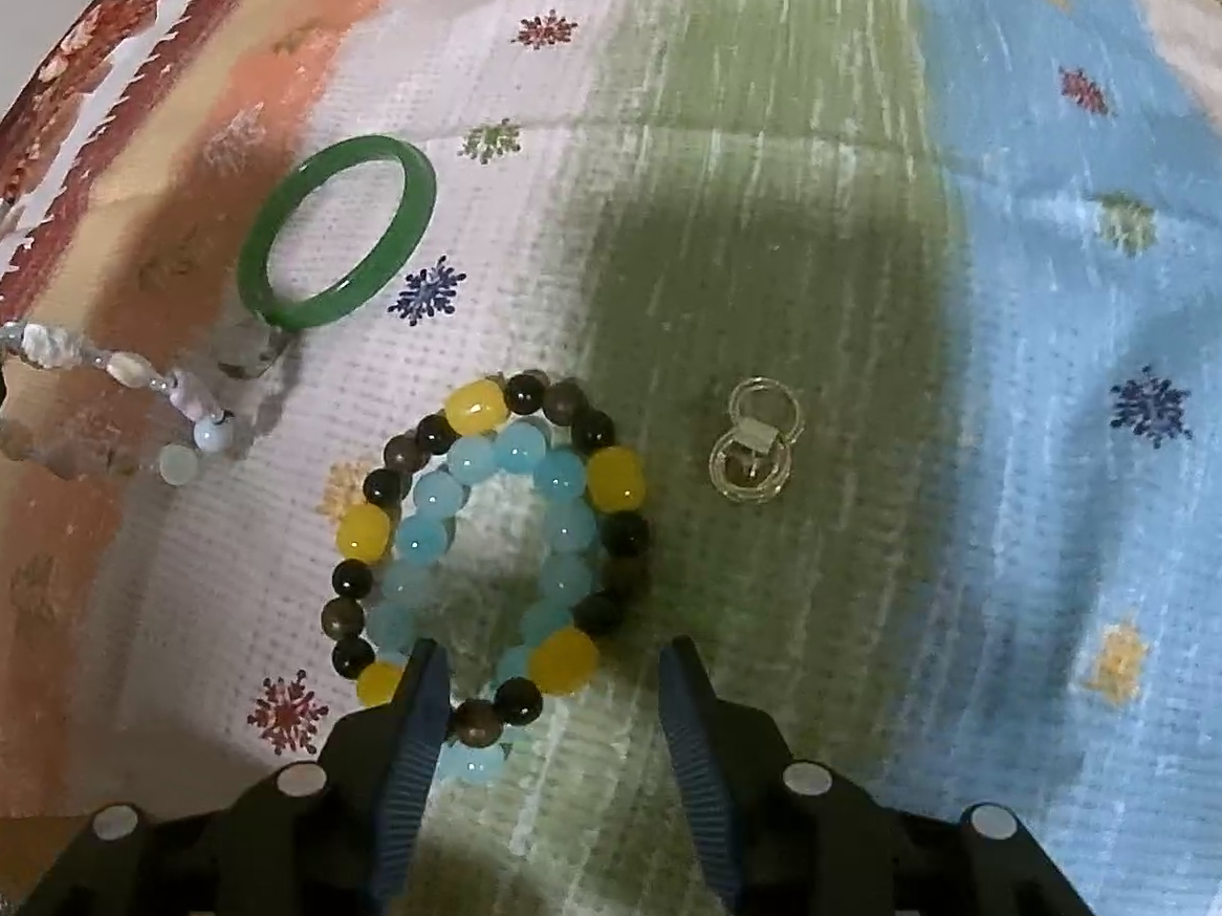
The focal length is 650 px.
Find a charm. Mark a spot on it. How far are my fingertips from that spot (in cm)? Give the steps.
Where the fingertips would meet: at (562, 680), depth ≈ 12.9 cm
Charm: at (753, 456), depth ≈ 13.2 cm
Ahead = object depth - fingertip depth = 13.2 - 12.9 = 0.3 cm
Right of the fingertips ≈ 4.0 cm
Down from the fingertips ≈ -4.6 cm
Total distance = sqrt(ahead^2 + right^2 + down^2) = sqrt(0.3^2 + 4.0^2 + (-4.6)^2) = 6.1 cm
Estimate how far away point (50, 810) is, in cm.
15.8
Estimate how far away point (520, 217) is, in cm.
16.5
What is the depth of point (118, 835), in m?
0.060
